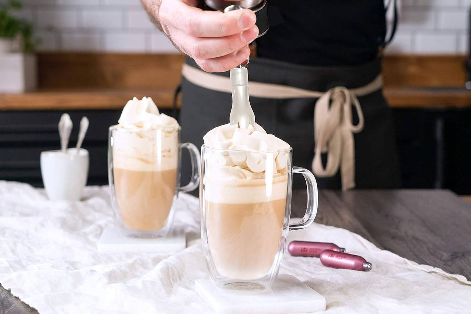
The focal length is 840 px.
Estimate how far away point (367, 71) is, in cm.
147.7
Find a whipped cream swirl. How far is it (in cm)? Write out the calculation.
Location: (246, 152)
Opposite edges: (205, 144), (287, 159)
Apparent size = √((287 − 205)² + (159 − 144)²) = 83 px
True size ≈ 8.4 cm
Distance = focal length × true size ÷ apparent size = 840 × 8.4 ÷ 83 = 85.0 cm
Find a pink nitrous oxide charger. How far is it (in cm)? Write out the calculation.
Location: (311, 248)
Opposite edges: (287, 248), (344, 248)
Apparent size = 344 − 287 = 57 px
True size ≈ 6.7 cm
Distance = focal length × true size ÷ apparent size = 840 × 6.7 ÷ 57 = 98.7 cm
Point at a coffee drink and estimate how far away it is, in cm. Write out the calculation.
Location: (245, 200)
Opposite edges: (244, 279), (245, 129)
Apparent size = √((245 − 244)² + (279 − 129)²) = 150 px
True size ≈ 15.4 cm
Distance = focal length × true size ÷ apparent size = 840 × 15.4 ÷ 150 = 86.2 cm
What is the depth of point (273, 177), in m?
0.86
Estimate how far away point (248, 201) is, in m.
0.85
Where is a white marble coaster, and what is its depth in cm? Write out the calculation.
Location: (139, 245)
Opposite edges: (98, 242), (186, 244)
Apparent size = √((186 − 98)² + (244 − 242)²) = 88 px
True size ≈ 10.7 cm
Distance = focal length × true size ÷ apparent size = 840 × 10.7 ÷ 88 = 102.1 cm
